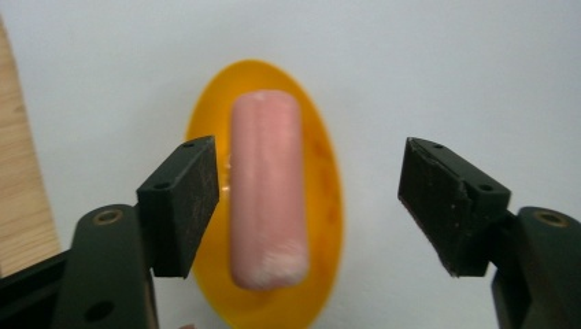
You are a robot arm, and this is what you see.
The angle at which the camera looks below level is 73°.
